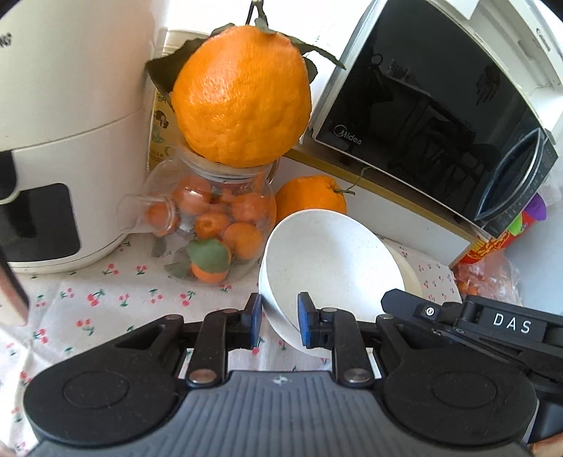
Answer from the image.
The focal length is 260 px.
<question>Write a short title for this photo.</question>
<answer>Gripper at a kitchen counter</answer>
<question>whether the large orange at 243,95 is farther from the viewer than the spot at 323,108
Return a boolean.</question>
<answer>false</answer>
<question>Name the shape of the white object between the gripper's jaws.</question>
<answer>Roughly cylindrical</answer>
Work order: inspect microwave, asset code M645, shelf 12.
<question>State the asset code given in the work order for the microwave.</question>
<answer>M645</answer>
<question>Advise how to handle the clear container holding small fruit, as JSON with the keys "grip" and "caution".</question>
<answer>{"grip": "hold gently around the sides", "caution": "keep it upright and move the fruit resting on top first"}</answer>
